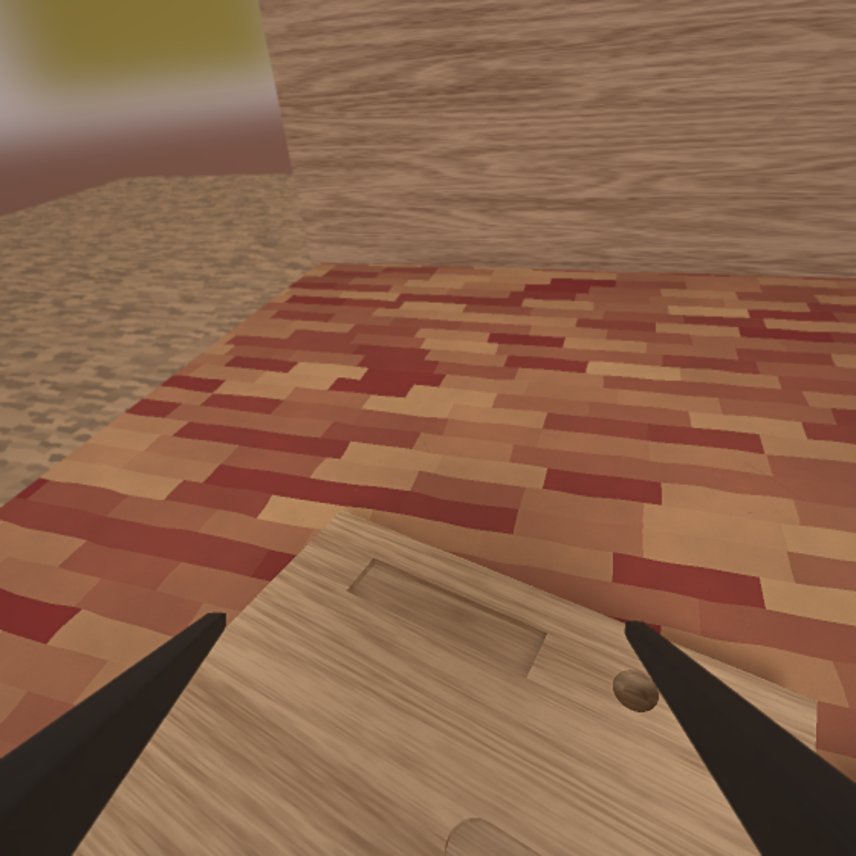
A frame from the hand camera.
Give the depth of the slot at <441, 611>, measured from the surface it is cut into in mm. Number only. 4
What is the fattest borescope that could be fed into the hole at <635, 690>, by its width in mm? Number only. 15
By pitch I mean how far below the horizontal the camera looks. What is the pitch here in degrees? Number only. 35
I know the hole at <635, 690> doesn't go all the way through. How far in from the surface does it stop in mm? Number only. 13
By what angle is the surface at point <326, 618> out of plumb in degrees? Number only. 90
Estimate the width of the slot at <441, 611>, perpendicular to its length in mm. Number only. 21
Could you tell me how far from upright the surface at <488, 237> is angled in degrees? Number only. 0
